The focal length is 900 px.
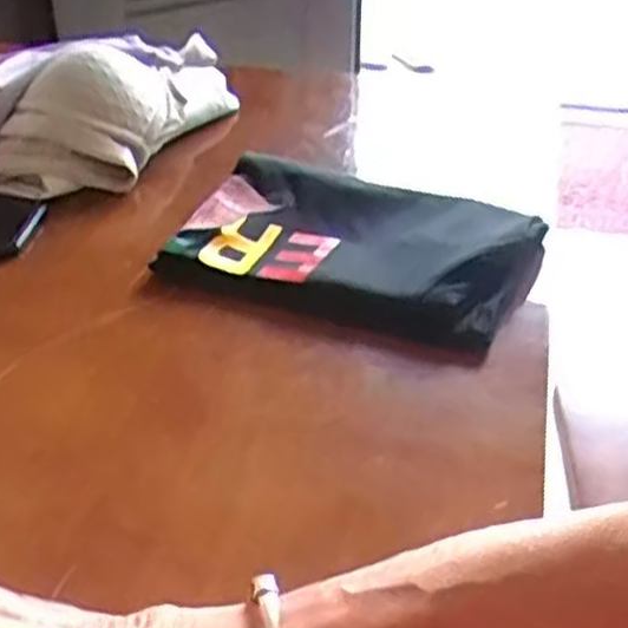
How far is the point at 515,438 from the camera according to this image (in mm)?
523

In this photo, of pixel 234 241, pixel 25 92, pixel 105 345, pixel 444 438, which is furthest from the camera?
pixel 25 92

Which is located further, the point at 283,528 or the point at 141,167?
the point at 141,167

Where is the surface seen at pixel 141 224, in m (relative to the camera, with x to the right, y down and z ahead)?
(-0.136, -0.070, 0.723)

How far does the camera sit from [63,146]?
2.431ft

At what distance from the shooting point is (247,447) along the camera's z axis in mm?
506

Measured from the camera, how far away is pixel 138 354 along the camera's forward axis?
574 millimetres

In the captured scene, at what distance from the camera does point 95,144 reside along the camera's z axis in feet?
2.451

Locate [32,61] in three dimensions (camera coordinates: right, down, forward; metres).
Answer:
(-0.243, -0.217, 0.804)

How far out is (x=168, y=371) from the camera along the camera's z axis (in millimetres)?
561

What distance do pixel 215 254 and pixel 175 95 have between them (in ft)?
0.837

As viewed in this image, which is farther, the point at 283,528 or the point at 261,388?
the point at 261,388

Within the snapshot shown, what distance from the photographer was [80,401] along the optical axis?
53.2 cm

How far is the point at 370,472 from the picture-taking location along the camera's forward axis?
488 millimetres

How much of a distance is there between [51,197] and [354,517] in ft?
1.353

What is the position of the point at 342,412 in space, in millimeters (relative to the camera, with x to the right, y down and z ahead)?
(17, 56, 515)

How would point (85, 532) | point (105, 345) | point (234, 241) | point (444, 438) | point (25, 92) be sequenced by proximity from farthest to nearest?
point (25, 92), point (234, 241), point (105, 345), point (444, 438), point (85, 532)

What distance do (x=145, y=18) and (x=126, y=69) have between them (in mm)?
1654

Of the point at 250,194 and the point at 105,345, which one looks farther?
the point at 250,194

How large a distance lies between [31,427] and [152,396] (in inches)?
2.88

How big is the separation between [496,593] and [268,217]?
44.1 cm

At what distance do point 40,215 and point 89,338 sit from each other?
0.178 meters

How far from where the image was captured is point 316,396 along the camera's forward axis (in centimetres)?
53.0
